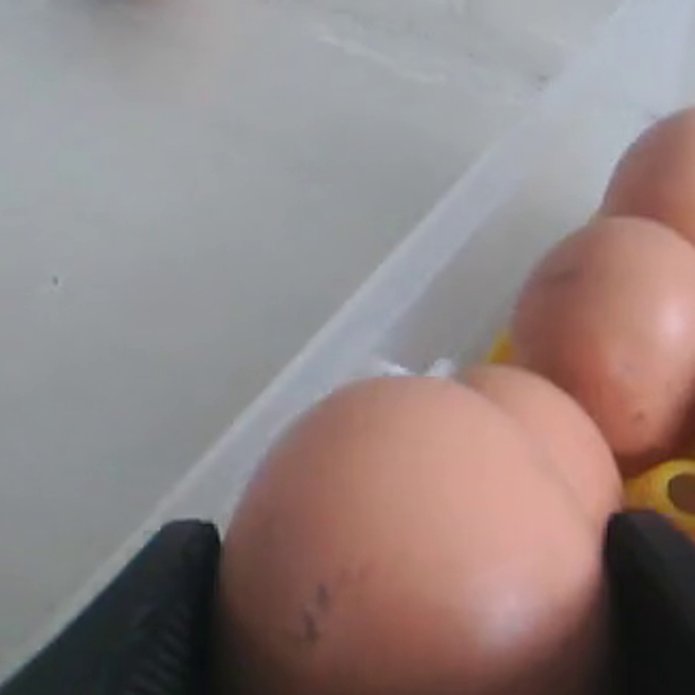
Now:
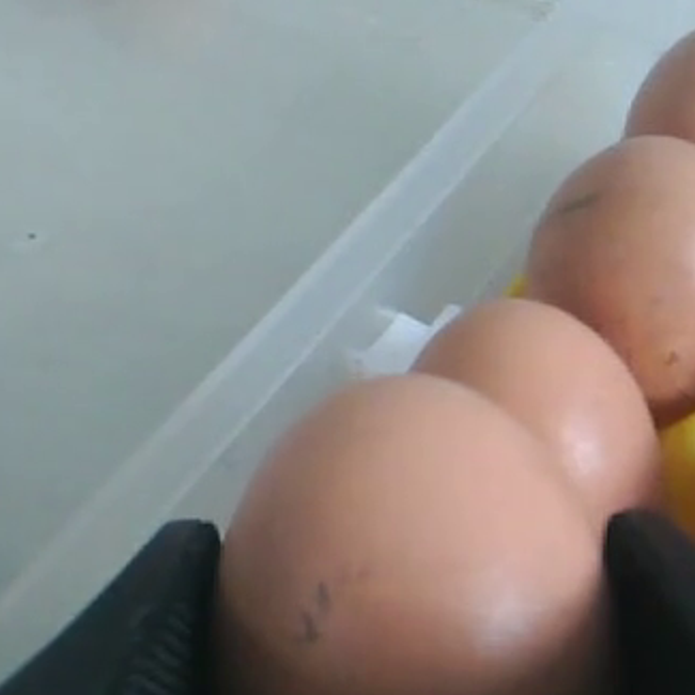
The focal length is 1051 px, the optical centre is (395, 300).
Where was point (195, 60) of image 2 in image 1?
[208, 113]
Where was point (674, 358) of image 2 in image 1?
[641, 416]
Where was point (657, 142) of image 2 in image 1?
[630, 223]
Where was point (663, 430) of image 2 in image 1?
[629, 481]
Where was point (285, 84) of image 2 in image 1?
[292, 138]
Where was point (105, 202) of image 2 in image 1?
[123, 247]
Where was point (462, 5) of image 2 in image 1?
[460, 65]
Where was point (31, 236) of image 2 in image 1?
[53, 279]
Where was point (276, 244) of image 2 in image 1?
[282, 292]
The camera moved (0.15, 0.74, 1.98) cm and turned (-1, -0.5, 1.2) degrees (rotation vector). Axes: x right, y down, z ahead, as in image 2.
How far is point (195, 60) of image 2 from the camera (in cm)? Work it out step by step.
In image 1: (208, 113)
Lens distortion: small
With the camera's turn undone = (208, 113) rotated by (1, 0.5, -1.2) degrees = (213, 98)
Disparity in y = 98 - 60 = 38 px
Pixels from centre = 98 - 300 = -202 px
Depth = (focal length * move down - pixels from centre * move ahead) / disparity = (1051 * 0.74 - (-202) * 1.98) / 38 = (777.74 - (-399.96)) / 38 = 1177.7 / 38 = 31.0 cm
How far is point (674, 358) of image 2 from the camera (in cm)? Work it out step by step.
In image 1: (641, 416)
Lens distortion: small
With the camera's turn undone = (641, 416) rotated by (1, 0.5, -1.2) degrees = (652, 392)
Disparity in y = 392 - 358 = 34 px
Pixels from centre = 392 - 300 = 92 px
Depth = (focal length * move down - pixels from centre * move ahead) / disparity = (1051 * 0.74 - 92 * 1.98) / 34 = (777.74 - 182.16) / 34 = 595.58 / 34 = 17.5 cm
